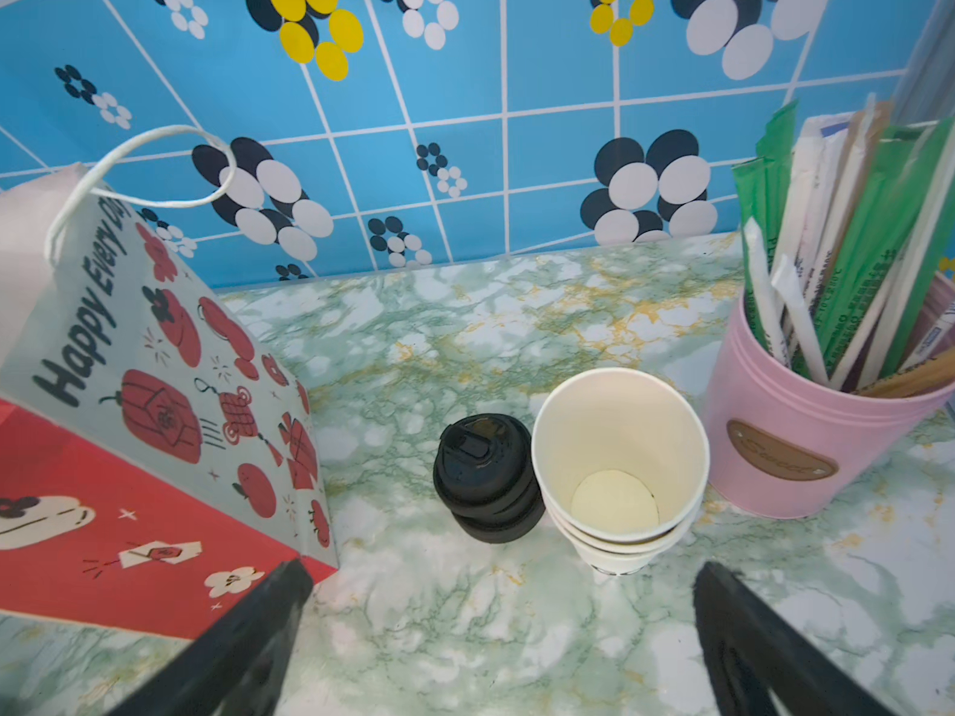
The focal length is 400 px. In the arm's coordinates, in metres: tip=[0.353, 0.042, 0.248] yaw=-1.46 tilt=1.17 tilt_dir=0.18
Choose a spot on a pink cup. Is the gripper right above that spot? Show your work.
Pink cup: at (797, 436)
Spot straight below the gripper: (558, 670)
Offset right in the picture ≈ 0.145 m
Offset up in the picture ≈ 0.084 m
Picture right, in the arm's axes = (cos(yaw), sin(yaw)) = (cos(-1.46), sin(-1.46)) = (0.111, -0.994)
Picture up, in the arm's axes = (-sin(yaw), cos(yaw)) = (0.994, 0.111)
Move = offset right × picture right + offset up × picture up = 0.145 × (0.111, -0.994) + 0.084 × (0.994, 0.111) = (0.100, -0.135) m
New position = tip + move = (0.353, 0.042) + (0.100, -0.135) = (0.453, -0.093) m
Length of the move = √(0.100² + (-0.135)²) = 0.168 m
Lined up (within 0.02 m)? 0.168 ≥ 0.02, so no
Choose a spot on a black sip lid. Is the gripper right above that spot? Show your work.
Black sip lid: at (482, 472)
Spot straight below the gripper: (558, 670)
Offset right in the picture ≈ -0.042 m
Offset up in the picture ≈ 0.113 m
Picture right, in the arm's axes = (cos(yaw), sin(yaw)) = (cos(-1.46), sin(-1.46)) = (0.111, -0.994)
Picture up, in the arm's axes = (-sin(yaw), cos(yaw)) = (0.994, 0.111)
Move = offset right × picture right + offset up × picture up = -0.042 × (0.111, -0.994) + 0.113 × (0.994, 0.111) = (0.108, 0.054) m
New position = tip + move = (0.353, 0.042) + (0.108, 0.054) = (0.461, 0.096) m
Length of the move = √(0.108² + 0.054²) = 0.121 m
Lined up (within 0.02 m)? 0.121 ≥ 0.02, so no
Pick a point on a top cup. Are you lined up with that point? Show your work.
Top cup: at (616, 427)
Spot straight below the gripper: (558, 670)
Offset right in the picture ≈ 0.057 m
Offset up in the picture ≈ 0.113 m
Picture right, in the arm's axes = (cos(yaw), sin(yaw)) = (cos(-1.46), sin(-1.46)) = (0.111, -0.994)
Picture up, in the arm's axes = (-sin(yaw), cos(yaw)) = (0.994, 0.111)
Move = offset right × picture right + offset up × picture up = 0.057 × (0.111, -0.994) + 0.113 × (0.994, 0.111) = (0.119, -0.044) m
New position = tip + move = (0.353, 0.042) + (0.119, -0.044) = (0.472, -0.002) m
Length of the move = √(0.119² + (-0.044)²) = 0.127 m
Lined up (within 0.02 m)? 0.127 ≥ 0.02, so no
